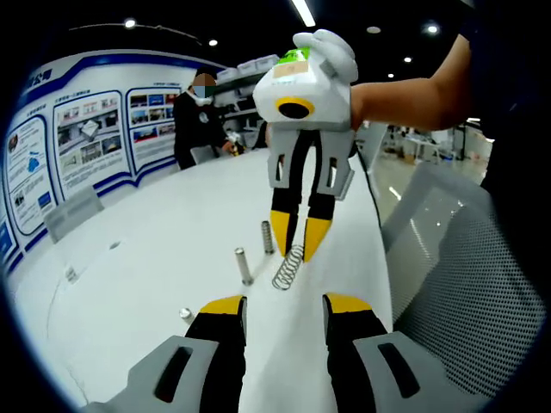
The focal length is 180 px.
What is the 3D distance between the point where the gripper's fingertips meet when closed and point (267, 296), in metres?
0.12

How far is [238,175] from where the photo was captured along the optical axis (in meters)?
0.81

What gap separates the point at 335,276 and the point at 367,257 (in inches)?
2.76

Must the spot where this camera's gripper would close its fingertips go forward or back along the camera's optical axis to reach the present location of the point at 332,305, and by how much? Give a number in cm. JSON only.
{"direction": "back", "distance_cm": 2.7}

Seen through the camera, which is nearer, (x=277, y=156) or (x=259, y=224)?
(x=277, y=156)

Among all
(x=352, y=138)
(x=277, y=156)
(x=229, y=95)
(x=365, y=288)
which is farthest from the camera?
(x=229, y=95)

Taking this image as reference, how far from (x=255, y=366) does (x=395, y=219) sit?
327 mm

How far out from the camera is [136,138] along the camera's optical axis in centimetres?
162.2

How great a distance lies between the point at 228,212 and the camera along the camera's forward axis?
462mm

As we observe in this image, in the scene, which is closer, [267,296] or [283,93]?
[283,93]

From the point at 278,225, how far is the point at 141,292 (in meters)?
0.26

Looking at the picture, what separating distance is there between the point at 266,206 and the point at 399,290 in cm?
36.2

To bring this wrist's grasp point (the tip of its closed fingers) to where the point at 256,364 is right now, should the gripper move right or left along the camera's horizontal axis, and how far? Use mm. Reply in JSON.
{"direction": "left", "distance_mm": 28}

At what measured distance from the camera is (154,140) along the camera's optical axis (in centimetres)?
190.6

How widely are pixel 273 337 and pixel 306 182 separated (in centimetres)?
52.5

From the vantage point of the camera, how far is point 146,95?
154.5cm

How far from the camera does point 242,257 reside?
8.54 inches

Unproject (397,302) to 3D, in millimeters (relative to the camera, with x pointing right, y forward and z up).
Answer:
(164, 196, -128)

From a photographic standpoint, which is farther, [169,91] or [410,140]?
[410,140]

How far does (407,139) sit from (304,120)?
5886 millimetres

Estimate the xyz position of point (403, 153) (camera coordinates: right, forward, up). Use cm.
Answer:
(363.0, 434.0, 171.6)

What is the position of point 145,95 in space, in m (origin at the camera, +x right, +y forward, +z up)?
(-1.765, 1.514, 1.516)

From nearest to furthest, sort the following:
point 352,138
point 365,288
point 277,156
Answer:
point 352,138 → point 277,156 → point 365,288

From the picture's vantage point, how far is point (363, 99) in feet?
0.56

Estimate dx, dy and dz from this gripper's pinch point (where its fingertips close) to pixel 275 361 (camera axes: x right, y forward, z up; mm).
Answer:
(-9, 22, -92)

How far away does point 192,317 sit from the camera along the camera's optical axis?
0.446 ft

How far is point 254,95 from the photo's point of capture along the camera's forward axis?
114 millimetres
